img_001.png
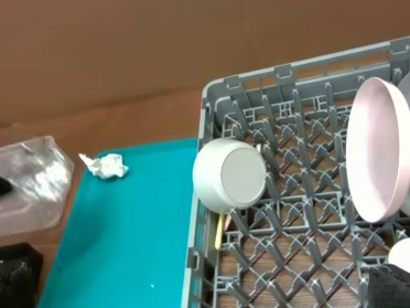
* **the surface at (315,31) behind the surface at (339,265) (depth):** 182 mm
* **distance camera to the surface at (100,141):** 855 mm
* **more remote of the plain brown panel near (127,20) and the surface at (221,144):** the plain brown panel near (127,20)
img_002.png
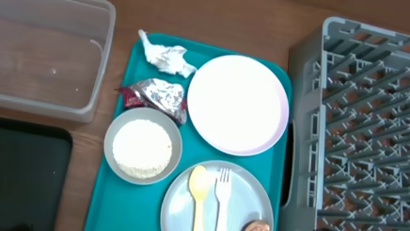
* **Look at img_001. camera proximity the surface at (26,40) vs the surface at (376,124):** the surface at (376,124)
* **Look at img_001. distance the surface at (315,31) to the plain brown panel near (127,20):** 372 mm
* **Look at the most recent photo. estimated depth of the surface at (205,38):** 599 mm
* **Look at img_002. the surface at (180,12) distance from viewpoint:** 604 mm
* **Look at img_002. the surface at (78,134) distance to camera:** 489 mm
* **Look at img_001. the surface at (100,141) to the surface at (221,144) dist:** 423 mm
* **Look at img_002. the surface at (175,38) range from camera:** 568 mm
